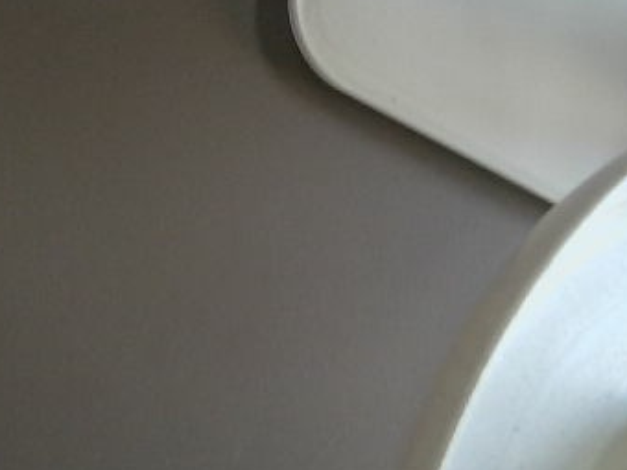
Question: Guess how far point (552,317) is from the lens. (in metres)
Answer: About 0.178 meters

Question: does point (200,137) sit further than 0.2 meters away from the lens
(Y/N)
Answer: Y

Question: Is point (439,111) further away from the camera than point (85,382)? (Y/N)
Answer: Y

